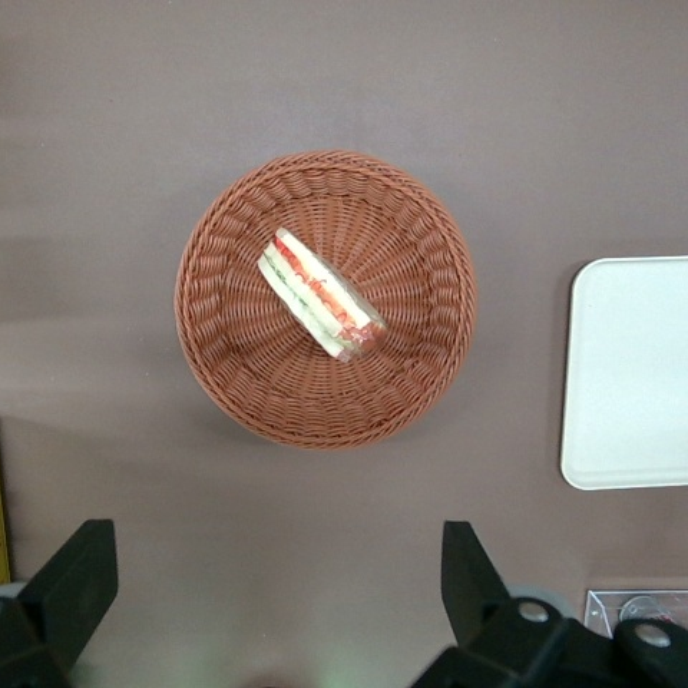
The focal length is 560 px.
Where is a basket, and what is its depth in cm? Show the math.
Position in the image: (220, 346)
Edges: (218, 406), (430, 194)
Apparent size = √((430 − 218)² + (406 − 194)²) = 300 px
Physical size ≈ 29.2 cm
Depth = focal length × physical size ÷ apparent size = 560 × 29.2 ÷ 300 = 54.5 cm
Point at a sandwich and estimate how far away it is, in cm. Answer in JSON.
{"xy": [323, 294], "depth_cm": 49.3}
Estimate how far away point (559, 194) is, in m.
0.579
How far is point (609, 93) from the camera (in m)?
0.559
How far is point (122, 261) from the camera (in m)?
0.583
